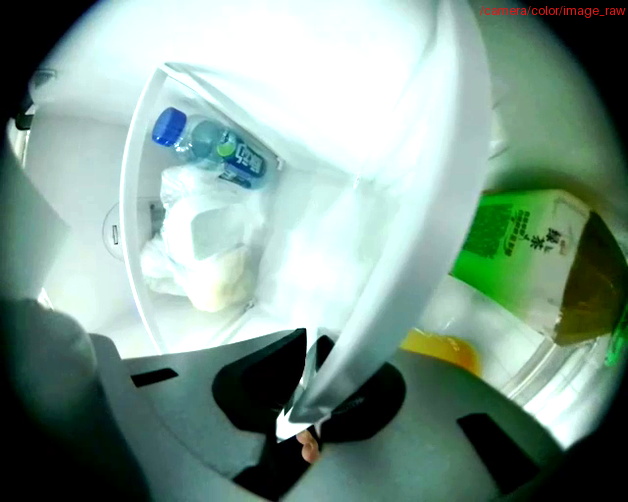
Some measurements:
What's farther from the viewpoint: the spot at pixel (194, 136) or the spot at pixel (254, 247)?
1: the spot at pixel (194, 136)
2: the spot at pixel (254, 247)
2
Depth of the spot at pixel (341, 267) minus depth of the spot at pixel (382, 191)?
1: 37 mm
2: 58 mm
2
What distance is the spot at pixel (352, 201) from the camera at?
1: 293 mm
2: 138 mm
1
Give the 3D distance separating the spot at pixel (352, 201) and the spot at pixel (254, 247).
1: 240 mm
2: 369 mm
1
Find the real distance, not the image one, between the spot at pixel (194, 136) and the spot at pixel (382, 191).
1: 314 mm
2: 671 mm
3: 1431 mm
1
